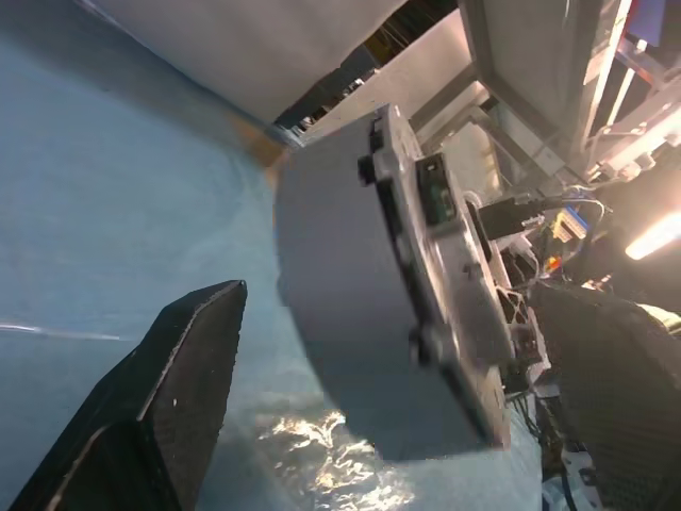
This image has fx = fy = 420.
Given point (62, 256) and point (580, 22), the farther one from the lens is point (580, 22).
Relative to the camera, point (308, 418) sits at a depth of 265 mm.
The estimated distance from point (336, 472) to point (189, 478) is 204 mm.
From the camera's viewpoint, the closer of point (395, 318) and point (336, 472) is point (395, 318).
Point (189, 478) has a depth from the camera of 70 mm.
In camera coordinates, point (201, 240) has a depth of 327 mm.
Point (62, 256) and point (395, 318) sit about 194 mm from each other.
